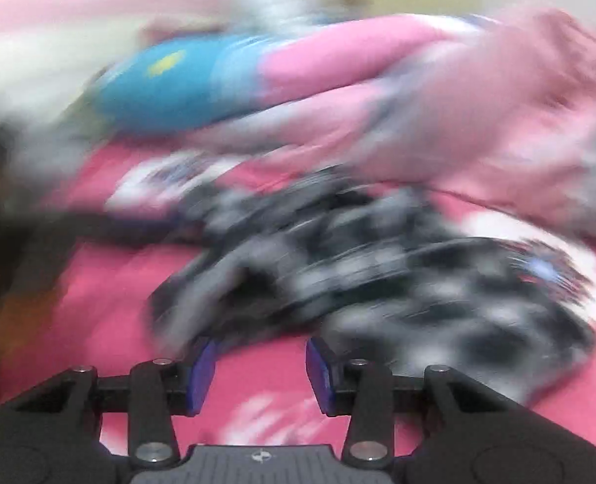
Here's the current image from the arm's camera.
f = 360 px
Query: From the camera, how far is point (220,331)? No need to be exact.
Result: Looks like 26 centimeters.
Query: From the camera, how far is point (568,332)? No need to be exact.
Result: Looks like 20 centimeters.
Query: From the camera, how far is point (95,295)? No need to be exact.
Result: Looks like 31 centimeters.
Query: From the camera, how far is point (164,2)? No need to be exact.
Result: Looks like 124 centimeters.
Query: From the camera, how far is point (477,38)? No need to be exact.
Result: Looks like 45 centimeters.
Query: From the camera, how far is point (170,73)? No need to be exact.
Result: Looks like 67 centimeters.
